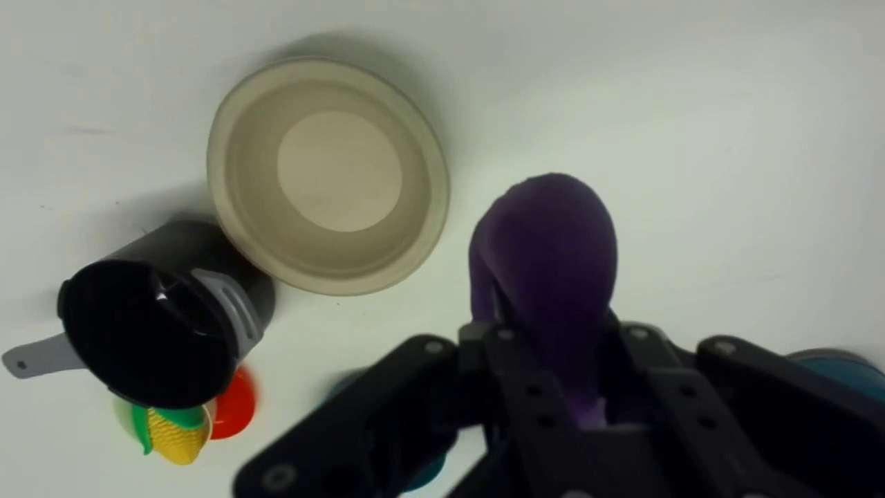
Depth from the camera, the purple plushie as reference: is the white bowl located at 328,172 farther or closer? -> farther
What is the camera-frame offset (left/right, up/down, forward/back) of the purple plushie located at 550,242 relative to the black pot located at 148,333? Report lengths in meters. -> 0.243 m right, then 0.061 m up, then 0.214 m back
Toward which side of the frame must the black pot located at 148,333 be moved to get to the white bowl located at 328,172? Say left or right. -> right
Would a 0.1 m gap between the fingers be too small for the white bowl located at 328,172? (Y/N) -> Y
